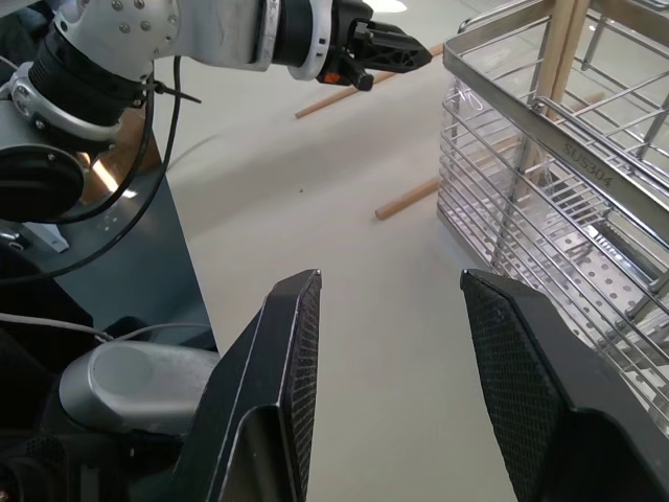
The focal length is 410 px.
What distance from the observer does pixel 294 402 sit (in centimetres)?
6.4

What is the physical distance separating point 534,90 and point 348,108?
0.21m

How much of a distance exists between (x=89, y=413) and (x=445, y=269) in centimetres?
34.4

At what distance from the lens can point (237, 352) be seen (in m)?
0.07

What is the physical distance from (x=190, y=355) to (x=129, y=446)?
0.360 ft

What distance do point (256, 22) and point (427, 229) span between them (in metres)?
0.19

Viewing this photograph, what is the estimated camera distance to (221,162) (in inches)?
15.79

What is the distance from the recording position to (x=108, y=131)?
290mm

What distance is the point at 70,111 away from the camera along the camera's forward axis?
26.8cm

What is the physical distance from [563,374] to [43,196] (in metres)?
0.33

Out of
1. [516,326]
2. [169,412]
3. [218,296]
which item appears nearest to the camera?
[516,326]

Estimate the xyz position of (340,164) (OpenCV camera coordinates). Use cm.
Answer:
(1.0, -7.9, 37.1)

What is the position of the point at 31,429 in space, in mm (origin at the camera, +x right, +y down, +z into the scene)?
(-269, 161, 369)

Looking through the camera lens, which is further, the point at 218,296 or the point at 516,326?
the point at 218,296

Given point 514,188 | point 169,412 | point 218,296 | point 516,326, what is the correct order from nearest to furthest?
point 516,326 < point 514,188 < point 218,296 < point 169,412

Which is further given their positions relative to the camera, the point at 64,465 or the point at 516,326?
the point at 64,465

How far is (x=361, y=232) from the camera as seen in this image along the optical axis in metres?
0.32

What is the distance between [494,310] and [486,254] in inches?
8.43

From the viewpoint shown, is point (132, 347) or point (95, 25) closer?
point (95, 25)

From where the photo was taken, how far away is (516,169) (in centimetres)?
19.6

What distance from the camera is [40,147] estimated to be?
0.27m

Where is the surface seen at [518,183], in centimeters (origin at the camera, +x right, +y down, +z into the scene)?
(9.5, -3.4, 20.4)

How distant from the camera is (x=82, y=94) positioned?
263mm
